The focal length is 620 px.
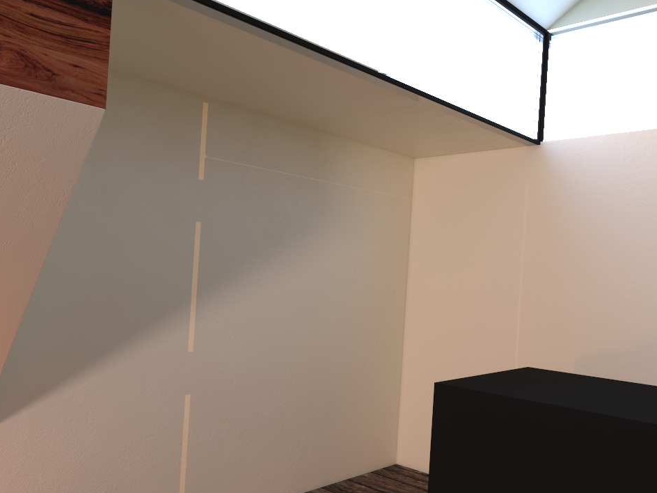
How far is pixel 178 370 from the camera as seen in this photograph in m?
2.64

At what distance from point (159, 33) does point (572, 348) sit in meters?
2.42

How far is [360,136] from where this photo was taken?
3337 millimetres

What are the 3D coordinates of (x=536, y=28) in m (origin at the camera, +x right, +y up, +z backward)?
(1.10, 1.15, -3.34)

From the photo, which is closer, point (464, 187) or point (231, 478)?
point (231, 478)

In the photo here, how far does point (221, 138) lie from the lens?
280cm

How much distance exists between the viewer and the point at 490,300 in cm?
345

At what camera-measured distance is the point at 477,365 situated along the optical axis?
347cm

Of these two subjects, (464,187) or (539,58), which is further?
(464,187)

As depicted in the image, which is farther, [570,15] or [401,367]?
[401,367]

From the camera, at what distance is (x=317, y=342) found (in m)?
3.27

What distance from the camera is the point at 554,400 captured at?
2133 millimetres

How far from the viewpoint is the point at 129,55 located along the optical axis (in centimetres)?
224

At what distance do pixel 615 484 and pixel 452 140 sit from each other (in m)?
1.95

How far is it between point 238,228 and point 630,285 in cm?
188

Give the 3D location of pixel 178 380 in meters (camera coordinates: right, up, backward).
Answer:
(-0.65, -0.58, -2.64)

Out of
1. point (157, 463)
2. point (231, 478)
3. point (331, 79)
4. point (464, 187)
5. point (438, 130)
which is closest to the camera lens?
point (331, 79)

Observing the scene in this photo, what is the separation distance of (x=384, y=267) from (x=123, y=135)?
176 centimetres

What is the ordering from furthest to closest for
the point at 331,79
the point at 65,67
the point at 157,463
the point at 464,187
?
1. the point at 464,187
2. the point at 157,463
3. the point at 331,79
4. the point at 65,67

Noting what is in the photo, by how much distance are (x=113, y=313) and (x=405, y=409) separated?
2059 mm

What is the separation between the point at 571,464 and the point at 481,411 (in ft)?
1.14

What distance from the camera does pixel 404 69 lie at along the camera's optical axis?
8.35ft

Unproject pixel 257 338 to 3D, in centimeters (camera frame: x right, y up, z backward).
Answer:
(-34, -45, -296)
